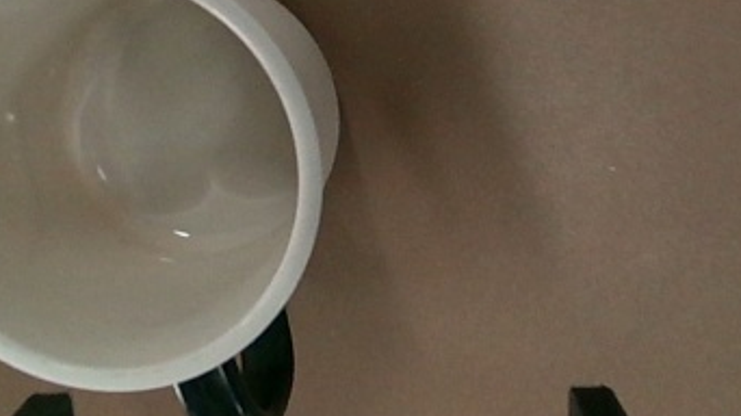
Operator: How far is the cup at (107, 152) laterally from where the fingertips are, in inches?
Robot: 2.9in left or so.
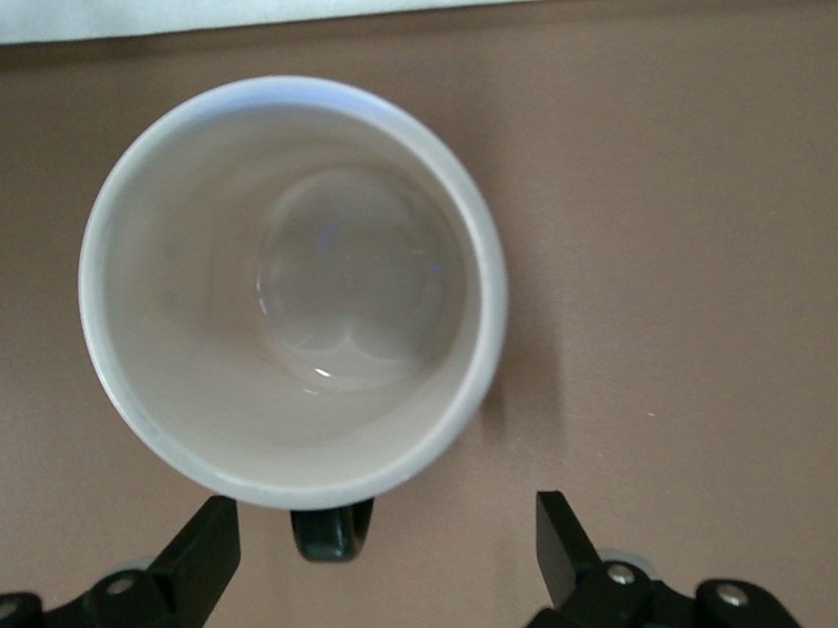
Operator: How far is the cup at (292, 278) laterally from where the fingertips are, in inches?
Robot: 1.6in left or so.
